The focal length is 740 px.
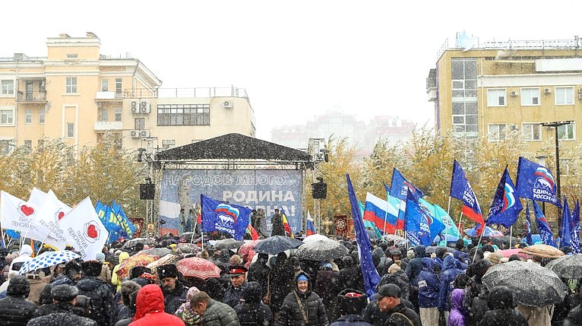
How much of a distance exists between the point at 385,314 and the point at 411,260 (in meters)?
4.14

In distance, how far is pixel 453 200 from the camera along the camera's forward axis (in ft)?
131

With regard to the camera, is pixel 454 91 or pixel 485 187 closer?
pixel 485 187

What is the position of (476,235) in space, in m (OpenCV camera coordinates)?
(5.75, 2.24, 22.80)

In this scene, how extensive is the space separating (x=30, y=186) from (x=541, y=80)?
3574 cm

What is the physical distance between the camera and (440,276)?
1079 centimetres

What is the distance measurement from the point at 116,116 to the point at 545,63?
34945 millimetres

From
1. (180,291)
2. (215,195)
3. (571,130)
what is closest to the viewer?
(180,291)

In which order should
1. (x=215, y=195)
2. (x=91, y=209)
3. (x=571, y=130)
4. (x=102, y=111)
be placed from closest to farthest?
(x=91, y=209)
(x=215, y=195)
(x=571, y=130)
(x=102, y=111)

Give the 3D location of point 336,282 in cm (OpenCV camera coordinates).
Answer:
(64, 168, 1034)

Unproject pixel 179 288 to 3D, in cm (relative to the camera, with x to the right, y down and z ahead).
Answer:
(-121, 137, 802)

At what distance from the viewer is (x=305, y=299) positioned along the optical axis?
8156mm

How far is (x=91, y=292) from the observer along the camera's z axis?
28.1ft

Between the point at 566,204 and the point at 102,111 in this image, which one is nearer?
the point at 566,204

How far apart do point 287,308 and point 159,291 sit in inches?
93.8

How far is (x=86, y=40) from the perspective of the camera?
62438 mm

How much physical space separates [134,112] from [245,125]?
9425 mm

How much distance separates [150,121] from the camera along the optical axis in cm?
6156

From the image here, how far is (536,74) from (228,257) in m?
44.5

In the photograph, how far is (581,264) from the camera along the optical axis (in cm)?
905

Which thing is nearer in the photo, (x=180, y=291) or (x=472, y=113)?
(x=180, y=291)

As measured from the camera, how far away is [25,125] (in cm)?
6388

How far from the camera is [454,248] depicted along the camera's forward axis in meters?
14.1
